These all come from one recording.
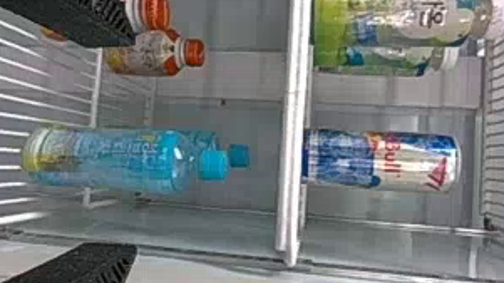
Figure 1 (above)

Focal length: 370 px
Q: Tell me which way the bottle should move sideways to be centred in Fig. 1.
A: right
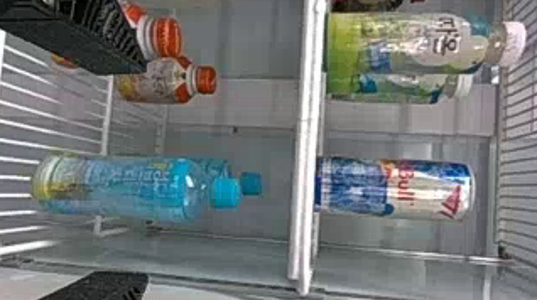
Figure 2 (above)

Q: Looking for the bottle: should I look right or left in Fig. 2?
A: left
